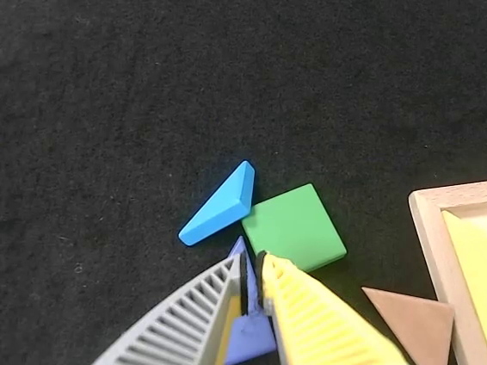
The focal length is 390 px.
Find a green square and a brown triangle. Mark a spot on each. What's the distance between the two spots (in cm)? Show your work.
Green square: at (293, 226), depth ≈ 16.8 cm
Brown triangle: at (413, 327), depth ≈ 15.6 cm
Offset across the image ≈ 6.1 cm
Depth offset = 16.8 - 15.6 = 1.2 cm
Total distance = √(offset across the image² + depth offset²) = √(6.1² + 1.2²) = 6.2 cm
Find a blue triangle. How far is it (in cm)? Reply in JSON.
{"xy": [220, 207], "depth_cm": 16.4}
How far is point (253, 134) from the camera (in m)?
0.198
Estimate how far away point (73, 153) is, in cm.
19.4
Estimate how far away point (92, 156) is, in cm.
19.4
